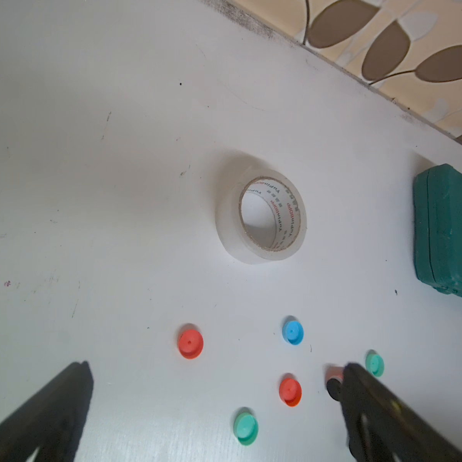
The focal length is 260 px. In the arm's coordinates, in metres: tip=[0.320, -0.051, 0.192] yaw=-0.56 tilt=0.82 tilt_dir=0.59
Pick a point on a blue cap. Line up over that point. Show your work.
Blue cap: pixel (292, 331)
Where the gripper would land: (142, 331)
Error right in the image: about 0.177 m
Error up in the image: about -0.006 m
Image right, in the arm's axes = (cos(yaw), sin(yaw)) = (cos(-0.56), sin(-0.56)) = (0.847, -0.531)
Image up, in the arm's axes = (-sin(yaw), cos(yaw)) = (0.531, 0.847)
Move = error right * image right + error up * image up = 0.177 * (0.847, -0.531) + (-0.006) * (0.531, 0.847) = (0.147, -0.099) m
New position = tip + move = (0.320, -0.051) + (0.147, -0.099) = (0.467, -0.150) m
Length of the move = sqrt(0.147^2 + (-0.099)^2) = 0.177 m
Lined up before moving (within 0.02 m)? 0.177 >= 0.02, so no
